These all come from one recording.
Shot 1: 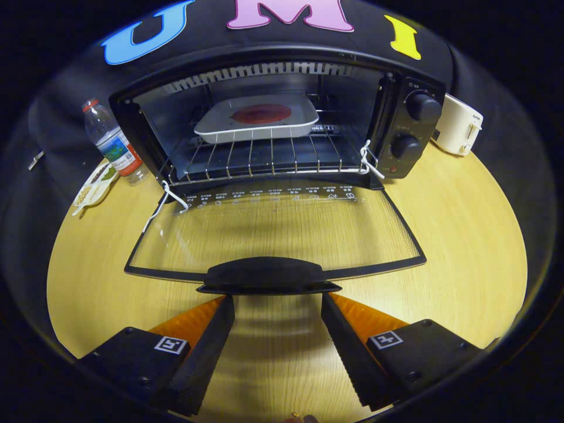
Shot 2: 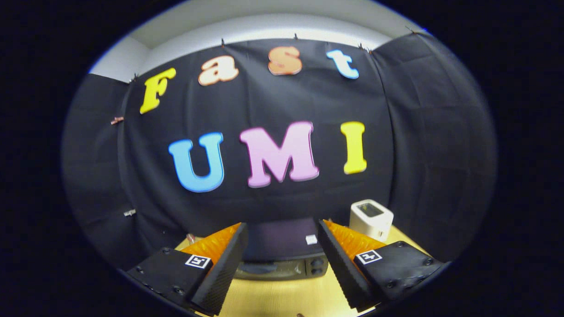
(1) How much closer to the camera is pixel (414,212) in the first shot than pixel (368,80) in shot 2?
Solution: 53.0 centimeters
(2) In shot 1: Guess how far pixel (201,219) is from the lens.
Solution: 22.1 centimeters
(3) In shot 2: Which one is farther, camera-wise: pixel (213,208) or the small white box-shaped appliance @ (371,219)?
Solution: pixel (213,208)
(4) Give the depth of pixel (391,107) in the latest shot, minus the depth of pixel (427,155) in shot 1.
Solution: 45.3 centimeters
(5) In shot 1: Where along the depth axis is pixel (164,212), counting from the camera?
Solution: 22.8 centimeters
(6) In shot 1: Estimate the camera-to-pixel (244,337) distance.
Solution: 13.9 centimeters
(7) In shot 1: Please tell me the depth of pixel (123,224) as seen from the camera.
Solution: 22.7 centimeters
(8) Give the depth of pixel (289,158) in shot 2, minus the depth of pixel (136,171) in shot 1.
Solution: 48.4 centimeters
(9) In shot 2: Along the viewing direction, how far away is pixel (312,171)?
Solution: 76.5 centimeters
